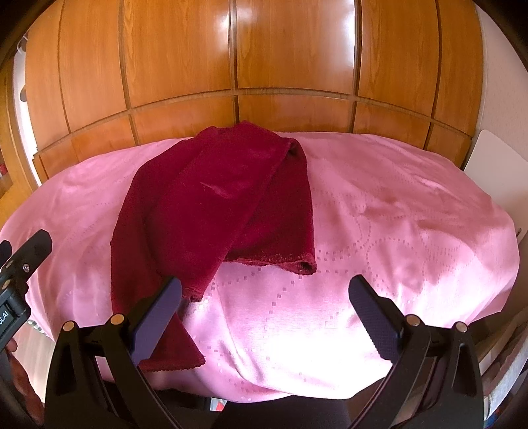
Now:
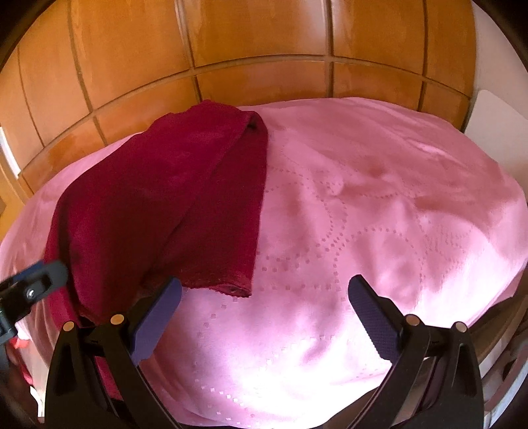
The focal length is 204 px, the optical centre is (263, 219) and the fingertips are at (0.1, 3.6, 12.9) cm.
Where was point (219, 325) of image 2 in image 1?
[289, 297]
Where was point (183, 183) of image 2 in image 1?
[247, 189]
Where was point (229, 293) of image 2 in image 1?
[296, 272]
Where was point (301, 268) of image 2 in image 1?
[344, 259]
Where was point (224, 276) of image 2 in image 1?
[301, 255]
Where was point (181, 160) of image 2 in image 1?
[242, 170]
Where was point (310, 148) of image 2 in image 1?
[341, 177]
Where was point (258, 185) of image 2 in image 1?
[308, 198]
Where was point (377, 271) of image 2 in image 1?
[393, 265]
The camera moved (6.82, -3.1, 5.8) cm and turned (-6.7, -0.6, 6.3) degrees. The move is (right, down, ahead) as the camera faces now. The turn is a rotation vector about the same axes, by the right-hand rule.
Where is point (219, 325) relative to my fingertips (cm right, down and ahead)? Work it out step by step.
Match in image 1: (289, 297)
Lens distortion: too large to triangulate
Depth by eye ≈ 13.7 cm
Right of the camera ≈ -3.3 cm
Down from the camera ≈ 8.1 cm
From the fingertips = (right, down, depth) - fingertips = (-3.3, 8.1, 13.7) - (0.1, 3.6, 12.9) = (-3.4, 4.5, 0.8) cm
Is that point where the fingertips would close? no
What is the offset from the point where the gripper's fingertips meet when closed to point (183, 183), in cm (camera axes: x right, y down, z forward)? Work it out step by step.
Match in image 1: (247, 189)
Lens distortion: too large to triangulate
Depth by eye ≈ 23.8 cm
Right of the camera ≈ -9.9 cm
Down from the camera ≈ -4.5 cm
From the fingertips = (right, down, depth) - fingertips = (-9.9, -4.5, 23.8) - (0.1, 3.6, 12.9) = (-10.0, -8.1, 10.9) cm
Is that point where the fingertips would close? no
